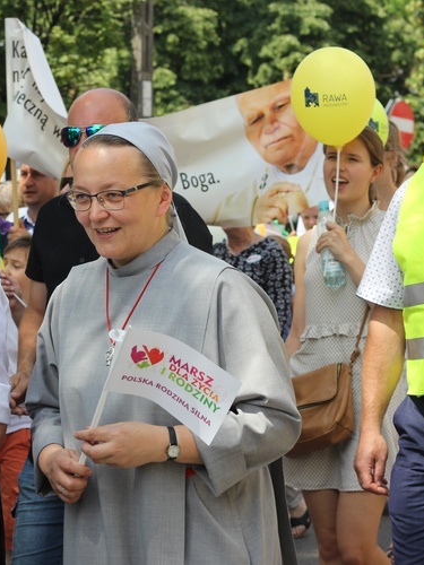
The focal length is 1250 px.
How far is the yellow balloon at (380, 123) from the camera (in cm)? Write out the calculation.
Edge pixels: (376, 100), (384, 146)
Actual span ≈ 27.1 cm
Span in pixels = √((384 - 376)² + (146 - 100)²) = 47 px
Depth = focal length · actual span / span in pixels = 1250 · 27.1 / 47 = 720.7 cm
